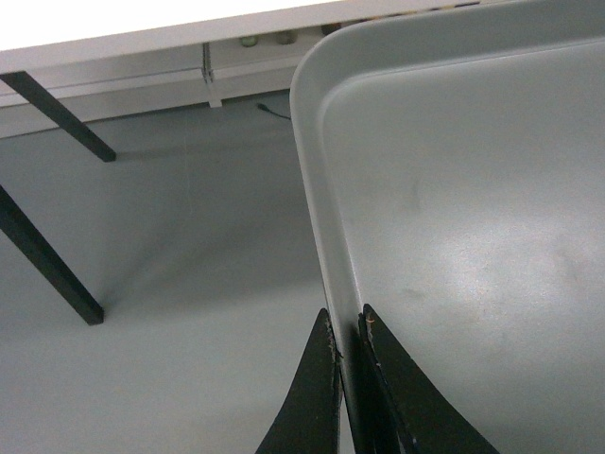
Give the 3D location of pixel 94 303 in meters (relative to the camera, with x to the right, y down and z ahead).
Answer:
(-0.530, 0.174, 0.948)

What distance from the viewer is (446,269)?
11.0 cm

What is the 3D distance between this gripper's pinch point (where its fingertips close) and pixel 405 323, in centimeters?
1.8

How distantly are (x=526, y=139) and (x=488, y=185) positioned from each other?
2.4 centimetres

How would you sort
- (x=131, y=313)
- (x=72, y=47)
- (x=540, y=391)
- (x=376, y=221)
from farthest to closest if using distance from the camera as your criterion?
(x=131, y=313) → (x=72, y=47) → (x=376, y=221) → (x=540, y=391)

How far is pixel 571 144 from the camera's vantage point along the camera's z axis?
0.408 ft

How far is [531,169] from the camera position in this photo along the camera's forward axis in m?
0.121

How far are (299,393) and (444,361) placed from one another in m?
0.047

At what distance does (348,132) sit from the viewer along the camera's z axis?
13.2 cm

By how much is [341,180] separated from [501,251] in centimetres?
5.3

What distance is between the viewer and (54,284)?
84.2cm

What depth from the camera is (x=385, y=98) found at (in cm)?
13.7

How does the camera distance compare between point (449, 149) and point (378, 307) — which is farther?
point (449, 149)

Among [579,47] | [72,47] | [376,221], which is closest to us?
[376,221]

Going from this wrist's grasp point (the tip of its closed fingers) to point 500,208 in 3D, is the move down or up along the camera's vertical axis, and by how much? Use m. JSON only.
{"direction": "up", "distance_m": 0.030}

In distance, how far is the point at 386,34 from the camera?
0.135 m

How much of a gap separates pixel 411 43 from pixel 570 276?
9.5 cm

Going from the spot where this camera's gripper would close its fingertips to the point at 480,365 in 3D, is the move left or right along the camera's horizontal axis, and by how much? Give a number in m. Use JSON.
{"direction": "right", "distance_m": 0.036}

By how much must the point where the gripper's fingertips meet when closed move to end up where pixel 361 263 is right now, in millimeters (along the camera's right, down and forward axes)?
(7, -14, 12)

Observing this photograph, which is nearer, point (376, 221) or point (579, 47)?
point (376, 221)

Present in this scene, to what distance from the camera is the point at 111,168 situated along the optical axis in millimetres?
1253

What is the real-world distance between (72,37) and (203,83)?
3.329 feet

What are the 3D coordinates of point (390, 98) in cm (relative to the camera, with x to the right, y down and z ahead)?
(3.0, -4.9, 13.7)

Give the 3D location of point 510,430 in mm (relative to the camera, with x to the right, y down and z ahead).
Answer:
(50, 49, 92)

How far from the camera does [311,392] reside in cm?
6.9

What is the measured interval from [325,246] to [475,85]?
0.290 feet
